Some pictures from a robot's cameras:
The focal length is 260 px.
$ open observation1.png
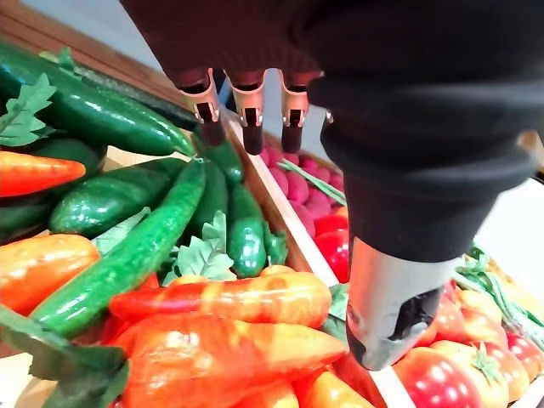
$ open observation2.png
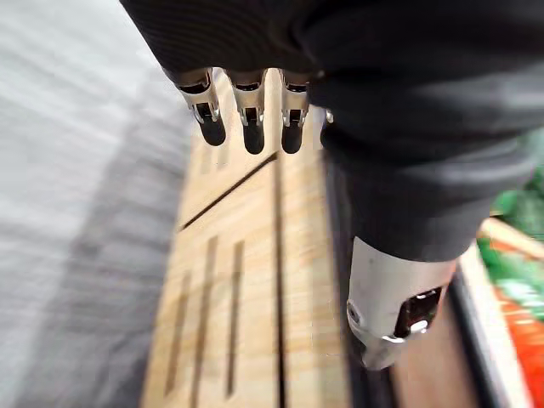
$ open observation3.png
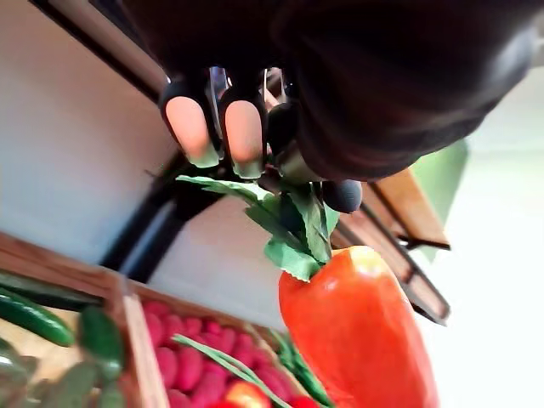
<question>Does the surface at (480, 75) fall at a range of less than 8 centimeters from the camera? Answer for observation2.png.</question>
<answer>yes</answer>
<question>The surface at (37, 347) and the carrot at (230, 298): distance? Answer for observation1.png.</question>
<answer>The carrot at (230, 298) lies at a distance from the surface at (37, 347) of about 7.2 centimeters.</answer>
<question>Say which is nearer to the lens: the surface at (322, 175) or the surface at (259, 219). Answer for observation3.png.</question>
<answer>The surface at (322, 175) and the surface at (259, 219) differ in depth, and the closer of them is the surface at (322, 175).</answer>
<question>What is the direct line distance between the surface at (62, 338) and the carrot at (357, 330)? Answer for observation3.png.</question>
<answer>In the real scene, the surface at (62, 338) and the carrot at (357, 330) are separated by 35.4 centimeters, point to point.</answer>
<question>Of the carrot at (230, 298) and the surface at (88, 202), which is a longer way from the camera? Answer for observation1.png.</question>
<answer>Checking the carrot at (230, 298) against the surface at (88, 202), the farther from the camera turns out to be the surface at (88, 202).</answer>
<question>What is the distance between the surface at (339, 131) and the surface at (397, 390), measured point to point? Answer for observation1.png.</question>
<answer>The straight-line distance between the surface at (339, 131) and the surface at (397, 390) is 16.9 centimeters.</answer>
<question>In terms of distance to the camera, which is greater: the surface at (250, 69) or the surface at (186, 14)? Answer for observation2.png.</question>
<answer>Comparing how far the surface at (250, 69) and the surface at (186, 14) are from the camera, the farther is the surface at (250, 69).</answer>
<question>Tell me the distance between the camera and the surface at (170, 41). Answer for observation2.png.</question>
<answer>The z-distance from the camera to the surface at (170, 41) is 7.4 centimeters.</answer>
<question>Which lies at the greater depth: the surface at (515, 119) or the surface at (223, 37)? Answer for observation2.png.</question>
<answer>Of the surface at (515, 119) and the surface at (223, 37), the more distant from the viewpoint is the surface at (223, 37).</answer>
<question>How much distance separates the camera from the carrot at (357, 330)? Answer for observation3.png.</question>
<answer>The image puts the carrot at (357, 330) at a depth of 12.3 centimeters.</answer>
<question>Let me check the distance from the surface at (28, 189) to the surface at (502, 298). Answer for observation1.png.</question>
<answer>A string stretched from the surface at (28, 189) to the surface at (502, 298) would measure 46.9 centimeters.</answer>
